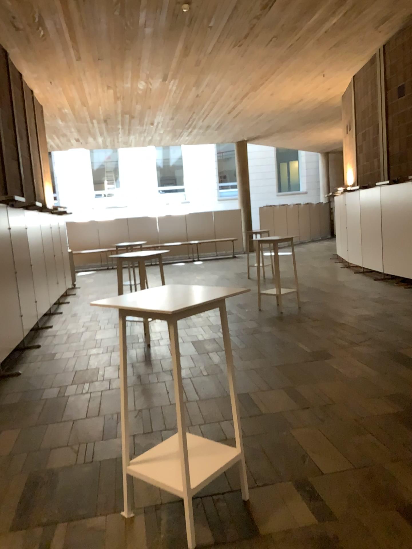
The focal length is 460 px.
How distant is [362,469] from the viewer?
2.73 m

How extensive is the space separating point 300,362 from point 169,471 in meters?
2.56

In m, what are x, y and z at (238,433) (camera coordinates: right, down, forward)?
(0.21, 1.03, 2.87)

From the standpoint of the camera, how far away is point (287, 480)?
267 cm

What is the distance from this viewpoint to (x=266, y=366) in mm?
4586

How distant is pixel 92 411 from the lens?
12.7ft

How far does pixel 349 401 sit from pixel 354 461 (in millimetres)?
900

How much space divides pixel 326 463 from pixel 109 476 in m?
1.35

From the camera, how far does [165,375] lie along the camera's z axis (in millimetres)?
4684

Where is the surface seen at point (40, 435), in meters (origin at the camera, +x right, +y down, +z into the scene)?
(-1.26, 1.28, 3.52)

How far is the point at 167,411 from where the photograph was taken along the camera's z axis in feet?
12.4

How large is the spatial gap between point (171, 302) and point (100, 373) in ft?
9.63

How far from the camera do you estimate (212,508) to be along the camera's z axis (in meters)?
2.47

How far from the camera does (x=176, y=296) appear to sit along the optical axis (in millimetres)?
2242

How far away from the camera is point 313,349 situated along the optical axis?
16.2 feet

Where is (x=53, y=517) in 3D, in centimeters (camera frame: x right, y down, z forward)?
(-83, 136, 252)
